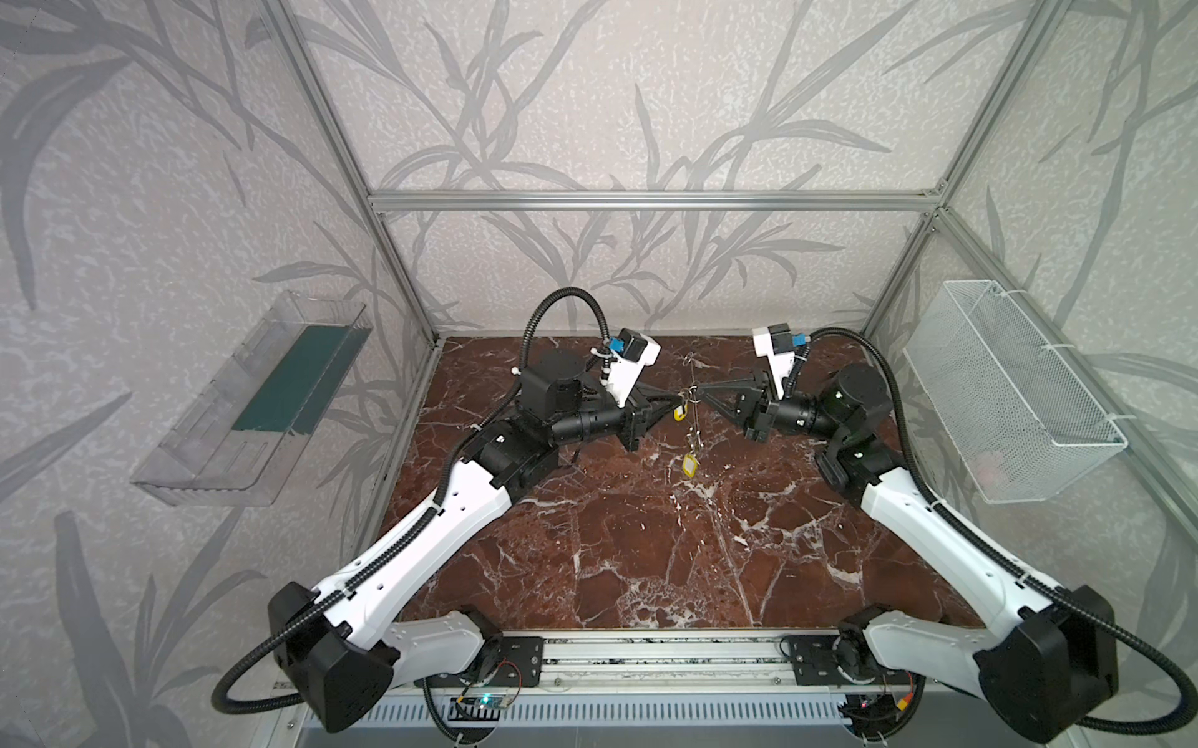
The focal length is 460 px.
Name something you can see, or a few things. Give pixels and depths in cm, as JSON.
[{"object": "white wire mesh basket", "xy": [1016, 434], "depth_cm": 78.9}, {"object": "aluminium cage frame", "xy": [1062, 345], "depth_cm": 70.9}, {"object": "right connector with wires", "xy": [903, 704], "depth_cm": 70.7}]
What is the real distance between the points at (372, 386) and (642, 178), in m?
0.744
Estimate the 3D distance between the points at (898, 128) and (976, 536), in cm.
78.1
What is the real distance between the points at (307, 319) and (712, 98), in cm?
83.1
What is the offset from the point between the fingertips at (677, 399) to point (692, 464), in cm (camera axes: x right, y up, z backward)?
2.2, -9.2, -0.7
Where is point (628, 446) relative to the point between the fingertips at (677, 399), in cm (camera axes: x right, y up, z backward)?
-7.0, -5.6, 6.4
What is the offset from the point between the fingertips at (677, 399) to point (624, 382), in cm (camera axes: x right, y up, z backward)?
-7.4, 2.6, 7.8
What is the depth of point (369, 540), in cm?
90.5
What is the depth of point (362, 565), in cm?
42.0
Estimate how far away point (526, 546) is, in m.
0.876
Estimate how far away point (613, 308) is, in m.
1.233
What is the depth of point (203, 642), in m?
0.615
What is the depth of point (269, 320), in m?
0.731
